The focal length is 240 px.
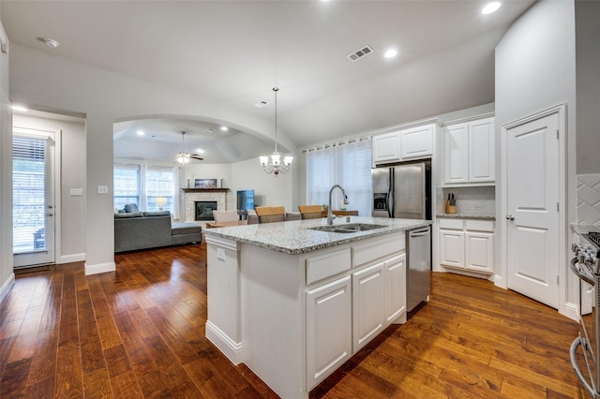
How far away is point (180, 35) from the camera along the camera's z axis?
2.91 m

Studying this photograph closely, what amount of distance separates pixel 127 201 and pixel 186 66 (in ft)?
22.7

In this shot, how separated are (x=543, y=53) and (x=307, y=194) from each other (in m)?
4.87

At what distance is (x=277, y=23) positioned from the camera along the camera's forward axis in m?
2.74

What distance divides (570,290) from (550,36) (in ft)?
8.23

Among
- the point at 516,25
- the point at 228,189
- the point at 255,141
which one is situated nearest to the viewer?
the point at 516,25

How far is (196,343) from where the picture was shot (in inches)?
76.2

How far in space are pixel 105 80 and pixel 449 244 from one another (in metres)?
5.78

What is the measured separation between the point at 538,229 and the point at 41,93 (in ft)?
20.8

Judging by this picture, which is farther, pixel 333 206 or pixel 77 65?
pixel 333 206

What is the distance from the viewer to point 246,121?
5359 mm

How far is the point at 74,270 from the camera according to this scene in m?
3.94

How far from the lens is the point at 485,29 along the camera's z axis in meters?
2.90

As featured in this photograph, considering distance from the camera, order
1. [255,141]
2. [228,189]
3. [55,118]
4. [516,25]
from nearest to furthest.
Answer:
[516,25] → [55,118] → [255,141] → [228,189]

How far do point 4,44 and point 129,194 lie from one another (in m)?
6.70

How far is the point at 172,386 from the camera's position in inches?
58.4

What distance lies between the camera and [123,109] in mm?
3846

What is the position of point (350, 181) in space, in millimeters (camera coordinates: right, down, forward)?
(1158, -422, 5641)

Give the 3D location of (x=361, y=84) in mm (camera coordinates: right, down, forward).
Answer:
(1065, -1992, 4238)

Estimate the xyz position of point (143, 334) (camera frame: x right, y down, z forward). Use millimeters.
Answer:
(-1312, 1138, 2053)

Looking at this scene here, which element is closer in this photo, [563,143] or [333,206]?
[563,143]

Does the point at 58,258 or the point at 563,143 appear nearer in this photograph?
the point at 563,143

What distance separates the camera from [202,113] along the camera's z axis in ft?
15.2
